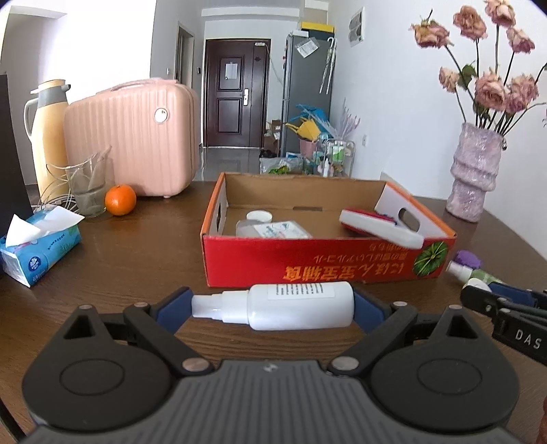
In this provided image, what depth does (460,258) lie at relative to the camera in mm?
336

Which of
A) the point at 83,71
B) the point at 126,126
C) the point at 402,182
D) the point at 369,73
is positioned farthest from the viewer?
the point at 83,71

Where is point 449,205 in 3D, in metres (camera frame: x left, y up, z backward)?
(-0.472, 0.059, -0.560)

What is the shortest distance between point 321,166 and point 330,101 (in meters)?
1.176

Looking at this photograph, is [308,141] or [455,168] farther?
[308,141]

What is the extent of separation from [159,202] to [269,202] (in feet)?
0.747

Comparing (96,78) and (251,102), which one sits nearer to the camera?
(96,78)

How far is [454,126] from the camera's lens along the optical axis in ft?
2.629

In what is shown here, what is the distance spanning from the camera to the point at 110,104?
38.6 centimetres

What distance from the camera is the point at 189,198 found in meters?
0.518

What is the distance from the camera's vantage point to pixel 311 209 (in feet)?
1.613

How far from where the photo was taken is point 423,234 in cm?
35.6

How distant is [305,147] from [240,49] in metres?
2.762

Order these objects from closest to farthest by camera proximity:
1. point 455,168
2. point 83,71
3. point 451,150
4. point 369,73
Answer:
point 455,168 → point 451,150 → point 369,73 → point 83,71

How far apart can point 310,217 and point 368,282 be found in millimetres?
193

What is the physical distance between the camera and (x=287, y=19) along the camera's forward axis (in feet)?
11.232

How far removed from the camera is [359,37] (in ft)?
5.362

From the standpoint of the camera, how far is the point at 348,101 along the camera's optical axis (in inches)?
83.18

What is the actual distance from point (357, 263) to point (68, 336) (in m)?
0.279

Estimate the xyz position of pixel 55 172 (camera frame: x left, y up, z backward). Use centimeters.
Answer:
(50.0, 12.7, -42.3)

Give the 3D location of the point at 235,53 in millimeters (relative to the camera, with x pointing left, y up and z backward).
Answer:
(652, 3158, -3813)

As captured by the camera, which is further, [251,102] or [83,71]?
[251,102]

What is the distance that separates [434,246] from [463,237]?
0.851 ft
